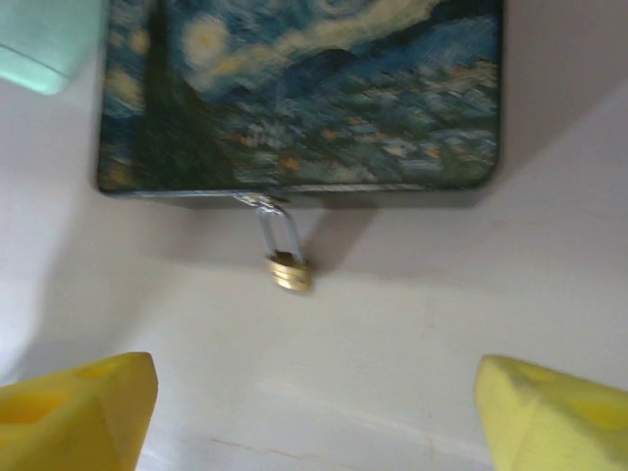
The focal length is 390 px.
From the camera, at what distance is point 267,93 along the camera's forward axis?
0.203 m

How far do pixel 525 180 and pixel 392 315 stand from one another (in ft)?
0.384

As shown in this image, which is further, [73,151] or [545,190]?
[73,151]

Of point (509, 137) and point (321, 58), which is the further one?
point (509, 137)

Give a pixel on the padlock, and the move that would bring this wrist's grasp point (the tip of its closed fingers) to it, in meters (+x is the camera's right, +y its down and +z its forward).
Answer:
[289,270], offset (-0.016, -0.010, 0.166)

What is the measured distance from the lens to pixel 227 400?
301 mm

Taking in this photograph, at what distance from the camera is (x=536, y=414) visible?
0.070 meters

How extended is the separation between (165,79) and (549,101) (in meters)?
0.231

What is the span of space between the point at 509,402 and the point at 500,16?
157 millimetres

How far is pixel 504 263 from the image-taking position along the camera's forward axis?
0.761ft

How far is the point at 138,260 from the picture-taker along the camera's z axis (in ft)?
1.128

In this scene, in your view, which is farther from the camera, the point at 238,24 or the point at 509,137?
the point at 509,137

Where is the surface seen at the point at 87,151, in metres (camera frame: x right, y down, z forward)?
(-0.222, -0.083, 0.378)

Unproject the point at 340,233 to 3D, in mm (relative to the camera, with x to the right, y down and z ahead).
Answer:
(20, -2, 273)

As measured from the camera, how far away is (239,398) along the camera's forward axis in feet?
0.974

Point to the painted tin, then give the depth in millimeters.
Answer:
[295, 98], 196 millimeters

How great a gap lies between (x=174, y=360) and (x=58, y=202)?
21.1 centimetres

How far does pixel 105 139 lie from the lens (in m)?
0.248

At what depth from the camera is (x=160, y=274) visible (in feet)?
1.094
